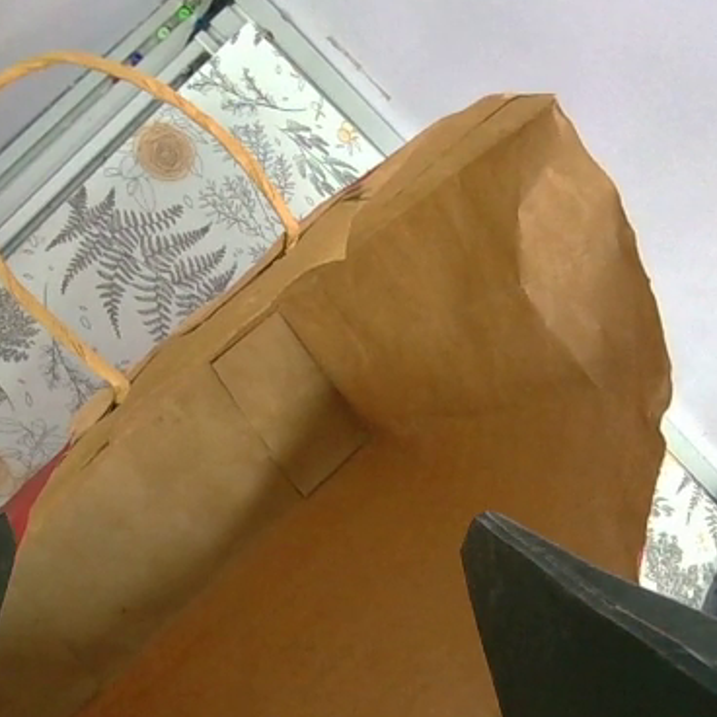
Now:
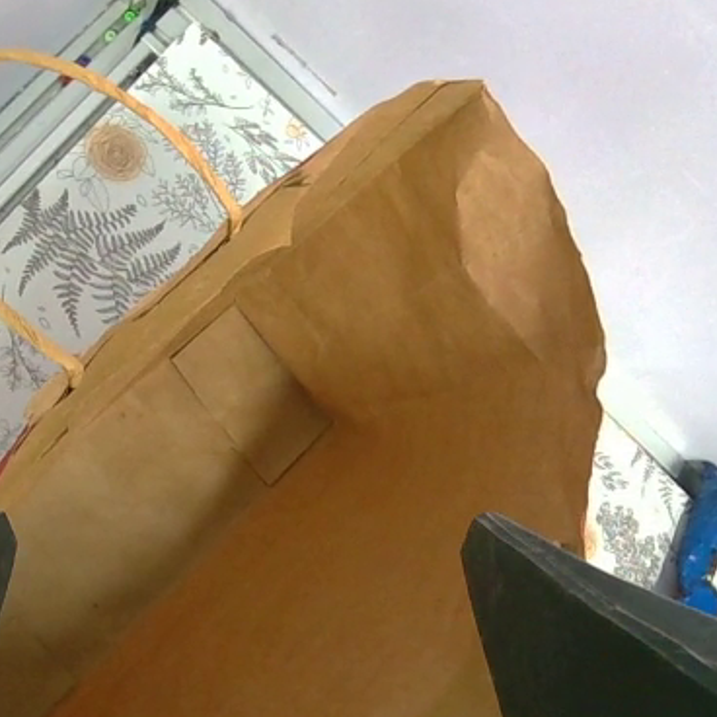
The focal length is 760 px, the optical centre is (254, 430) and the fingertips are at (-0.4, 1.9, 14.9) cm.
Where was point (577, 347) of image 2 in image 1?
[640, 376]
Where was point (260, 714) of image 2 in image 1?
out of view
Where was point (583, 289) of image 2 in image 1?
[650, 316]
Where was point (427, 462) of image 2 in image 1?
[471, 484]
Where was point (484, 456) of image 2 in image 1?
[532, 483]
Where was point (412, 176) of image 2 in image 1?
[472, 190]
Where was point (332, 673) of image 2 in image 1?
[364, 698]
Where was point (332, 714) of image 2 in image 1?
out of view
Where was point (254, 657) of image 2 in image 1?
[282, 675]
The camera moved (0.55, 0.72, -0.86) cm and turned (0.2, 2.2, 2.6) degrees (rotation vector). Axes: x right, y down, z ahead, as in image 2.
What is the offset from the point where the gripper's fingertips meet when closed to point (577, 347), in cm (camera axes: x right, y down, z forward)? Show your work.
Match in image 1: (640, 376)
Lens distortion: small
Corrected for the turn = (640, 376) rotated by (-0.2, -2.2, -2.6) degrees = (601, 363)
Disparity in x = 601 - 577 = 24 px
Pixels from centre = 601 - 254 = 347 px
Depth = (focal length × move right - pixels from centre × move ahead) / disparity = (760 × 0.55 - 347 × (-0.86)) / 24 = (418 - (-298.42)) / 24 = 716.42 / 24 = 29.9 cm
Right of the camera = (x - centre x) × depth / focal length = (577 - 254) × 29.9 / 760 = 12.7 cm
Down from the camera = (y - centre y) × depth / focal length = (347 - 430) × 29.9 / 760 = -3.3 cm
From the fingertips = (right, down, depth) - fingertips = (12.7, -3.3, 29.9) - (-0.4, 1.9, 14.9) = (13.1, -5.2, 15.0) cm
Between the fingers? no
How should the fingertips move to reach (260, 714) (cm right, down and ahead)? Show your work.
Match in image 1: out of view, so can't triangulate
Estimated depth ≈ 34.6 cm
Right of the camera = (x - centre x) × depth / focal length = (260 - 254) × 34.6 / 760 = 0.3 cm
Down from the camera = (y - centre y) × depth / focal length = (714 - 430) × 34.6 / 760 = 12.9 cm
From the fingertips = (right, down, depth) - fingertips = (0.3, 12.9, 34.6) - (-0.4, 1.9, 14.9) = (0.7, 11.0, 19.7) cm
Between the fingers? no
